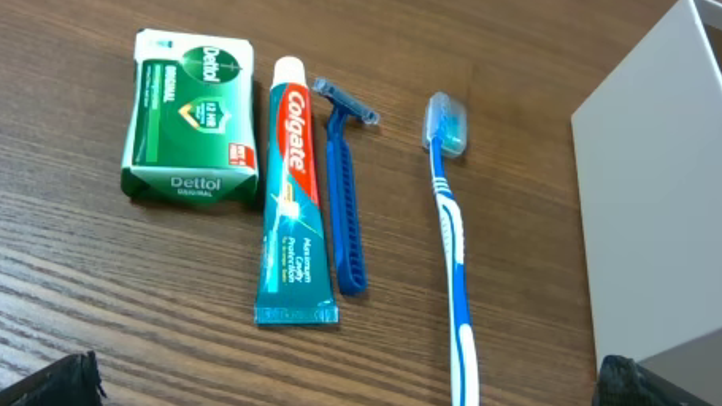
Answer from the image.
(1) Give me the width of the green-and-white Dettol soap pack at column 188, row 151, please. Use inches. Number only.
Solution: 2.0
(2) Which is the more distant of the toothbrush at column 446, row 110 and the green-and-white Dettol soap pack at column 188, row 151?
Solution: toothbrush
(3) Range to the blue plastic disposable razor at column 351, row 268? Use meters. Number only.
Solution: 0.229
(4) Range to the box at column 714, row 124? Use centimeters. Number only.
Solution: 21.6
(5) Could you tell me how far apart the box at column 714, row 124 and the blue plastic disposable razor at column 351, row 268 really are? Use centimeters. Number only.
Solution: 16.7
